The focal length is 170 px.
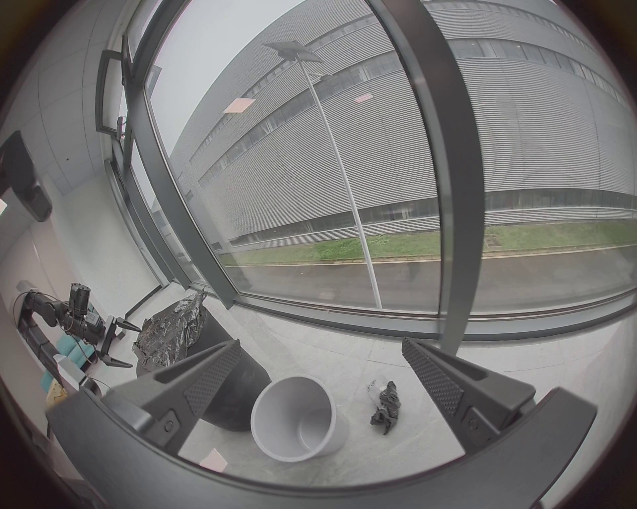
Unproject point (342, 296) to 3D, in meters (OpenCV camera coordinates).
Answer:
(0.111, 0.187, 0.775)

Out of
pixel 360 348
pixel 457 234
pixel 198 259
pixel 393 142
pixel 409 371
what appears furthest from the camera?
pixel 198 259

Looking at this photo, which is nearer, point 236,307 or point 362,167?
point 362,167

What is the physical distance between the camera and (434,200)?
39.1 centimetres

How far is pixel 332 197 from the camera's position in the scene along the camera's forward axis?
53.2 centimetres

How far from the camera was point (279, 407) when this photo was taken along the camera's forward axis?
0.408 m

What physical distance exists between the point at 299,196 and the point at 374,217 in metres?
0.270

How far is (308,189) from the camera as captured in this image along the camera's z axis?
55.8 centimetres

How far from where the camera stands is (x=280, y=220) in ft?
2.276

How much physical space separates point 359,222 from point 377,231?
2.54 inches

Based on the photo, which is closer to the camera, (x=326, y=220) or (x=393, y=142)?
(x=393, y=142)

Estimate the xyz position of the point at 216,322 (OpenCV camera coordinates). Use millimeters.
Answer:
(-320, 210, 476)

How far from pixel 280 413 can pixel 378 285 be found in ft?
1.821

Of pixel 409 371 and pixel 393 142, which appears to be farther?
pixel 409 371

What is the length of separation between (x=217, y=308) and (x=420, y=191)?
5.369 feet

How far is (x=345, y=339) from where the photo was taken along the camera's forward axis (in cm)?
72.2

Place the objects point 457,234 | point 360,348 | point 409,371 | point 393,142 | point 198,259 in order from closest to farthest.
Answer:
point 457,234 → point 393,142 → point 409,371 → point 360,348 → point 198,259

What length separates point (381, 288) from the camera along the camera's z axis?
2.101ft

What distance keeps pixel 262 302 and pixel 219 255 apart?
47.4cm

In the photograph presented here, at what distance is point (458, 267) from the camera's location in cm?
30.3

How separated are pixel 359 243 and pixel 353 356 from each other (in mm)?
455

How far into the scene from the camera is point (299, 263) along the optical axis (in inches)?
31.04

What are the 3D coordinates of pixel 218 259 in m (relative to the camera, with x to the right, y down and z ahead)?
(-0.756, 0.029, 1.201)
